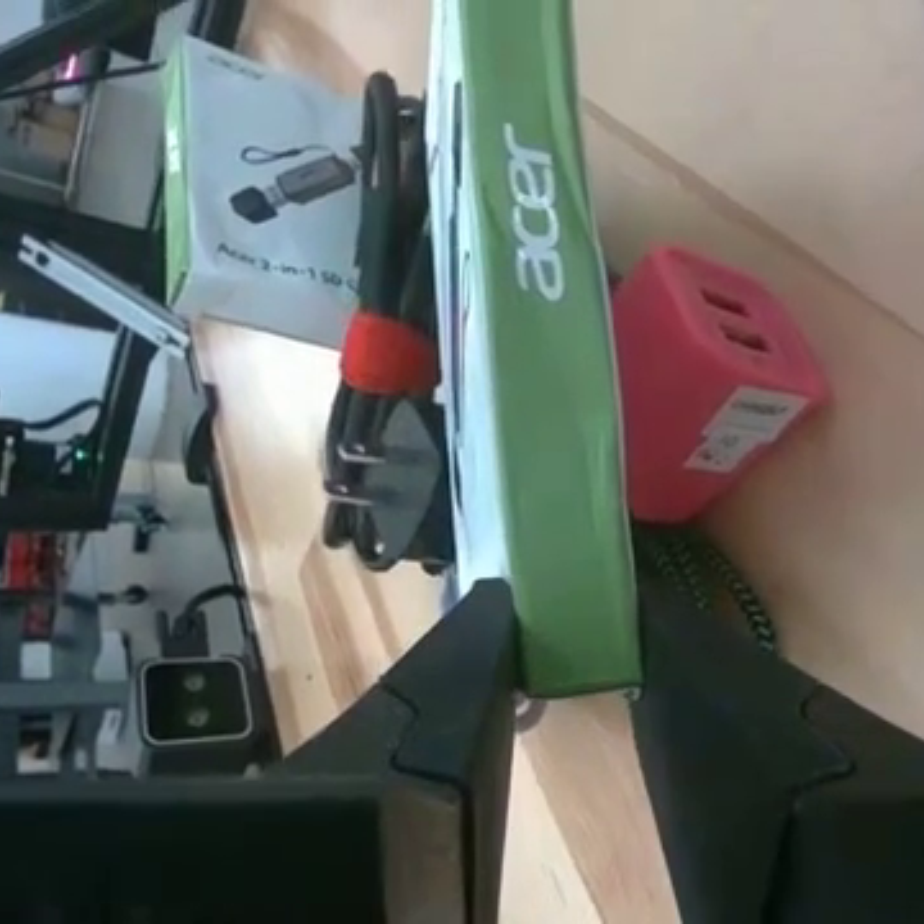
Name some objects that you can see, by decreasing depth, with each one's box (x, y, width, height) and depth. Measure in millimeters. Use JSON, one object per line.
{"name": "white acer box", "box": [164, 38, 198, 308], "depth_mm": 249}
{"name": "black coiled cable", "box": [321, 72, 115, 498], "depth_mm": 206}
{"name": "black coiled cable", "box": [634, 524, 144, 128], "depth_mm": 162}
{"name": "red usb charger", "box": [613, 246, 216, 278], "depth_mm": 134}

